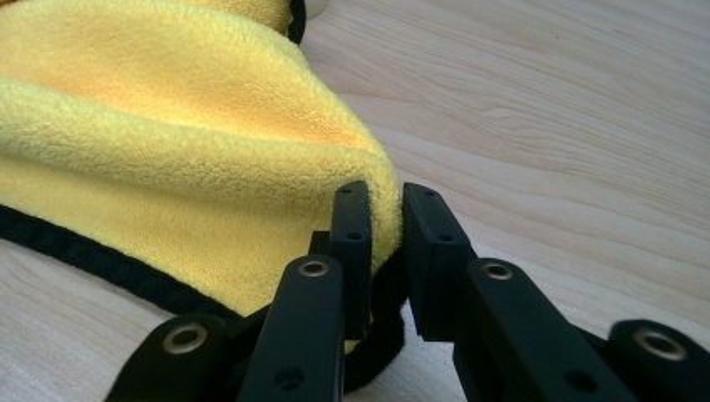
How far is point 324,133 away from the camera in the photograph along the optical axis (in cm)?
12.5

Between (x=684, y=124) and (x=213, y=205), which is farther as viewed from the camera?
(x=684, y=124)

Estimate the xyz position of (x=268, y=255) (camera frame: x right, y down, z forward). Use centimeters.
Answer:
(-2.6, 1.6, 11.0)

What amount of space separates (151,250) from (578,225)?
0.537 ft

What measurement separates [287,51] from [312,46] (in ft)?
0.184

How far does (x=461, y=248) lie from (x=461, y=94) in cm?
13.9

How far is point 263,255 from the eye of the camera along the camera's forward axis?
0.110 m

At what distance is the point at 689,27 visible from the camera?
26.8 centimetres

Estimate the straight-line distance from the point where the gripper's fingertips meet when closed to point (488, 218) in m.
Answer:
0.060

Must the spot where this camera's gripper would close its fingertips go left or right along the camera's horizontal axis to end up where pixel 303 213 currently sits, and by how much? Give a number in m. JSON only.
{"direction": "left", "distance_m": 0.025}

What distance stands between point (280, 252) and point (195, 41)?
0.091m

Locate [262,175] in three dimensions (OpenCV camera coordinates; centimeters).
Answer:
(-2.7, -0.8, 10.8)

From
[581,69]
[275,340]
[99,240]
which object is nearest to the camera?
[275,340]

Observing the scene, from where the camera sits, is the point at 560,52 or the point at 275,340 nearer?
the point at 275,340

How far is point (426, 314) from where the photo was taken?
0.079 metres

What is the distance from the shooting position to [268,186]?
0.109 m

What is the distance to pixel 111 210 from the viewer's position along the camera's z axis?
0.113 metres

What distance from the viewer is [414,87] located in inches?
7.47

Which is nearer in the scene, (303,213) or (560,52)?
(303,213)

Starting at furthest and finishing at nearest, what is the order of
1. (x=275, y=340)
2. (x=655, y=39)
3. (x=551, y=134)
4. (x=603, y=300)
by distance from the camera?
(x=655, y=39), (x=551, y=134), (x=603, y=300), (x=275, y=340)

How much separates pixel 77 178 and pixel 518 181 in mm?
169

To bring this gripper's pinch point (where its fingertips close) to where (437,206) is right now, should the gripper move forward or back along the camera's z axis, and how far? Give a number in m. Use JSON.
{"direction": "back", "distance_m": 0.020}

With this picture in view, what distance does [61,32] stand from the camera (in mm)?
148

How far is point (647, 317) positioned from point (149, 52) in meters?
0.215

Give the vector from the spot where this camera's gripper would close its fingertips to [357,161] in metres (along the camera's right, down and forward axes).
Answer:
(-0.008, -0.021, 0.001)

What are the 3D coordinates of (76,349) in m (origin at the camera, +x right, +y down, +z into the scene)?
(-0.081, 0.043, 0.106)

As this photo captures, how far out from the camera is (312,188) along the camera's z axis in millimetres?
111
